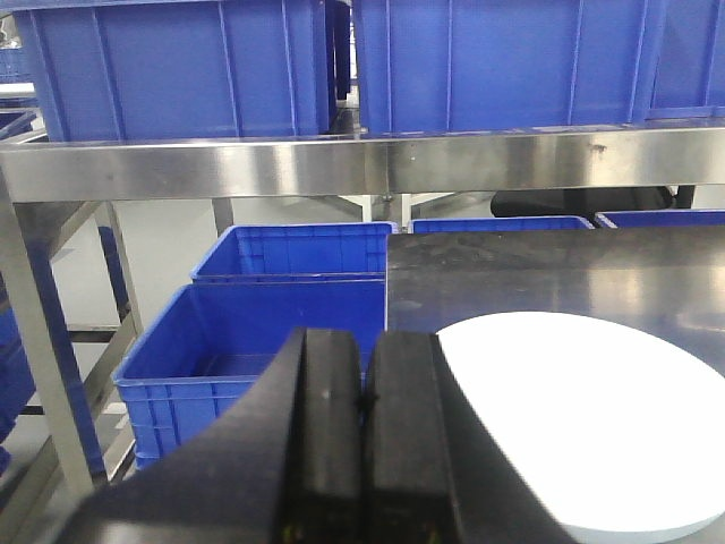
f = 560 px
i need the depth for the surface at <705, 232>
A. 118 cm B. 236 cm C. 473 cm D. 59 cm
D
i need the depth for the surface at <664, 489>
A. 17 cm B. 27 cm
B
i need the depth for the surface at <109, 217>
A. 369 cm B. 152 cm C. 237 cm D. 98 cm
B
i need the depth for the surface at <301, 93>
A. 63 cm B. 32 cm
A
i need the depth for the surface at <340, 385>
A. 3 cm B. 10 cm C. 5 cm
B
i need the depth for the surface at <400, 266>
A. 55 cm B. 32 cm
A
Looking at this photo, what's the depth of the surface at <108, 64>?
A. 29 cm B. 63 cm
B
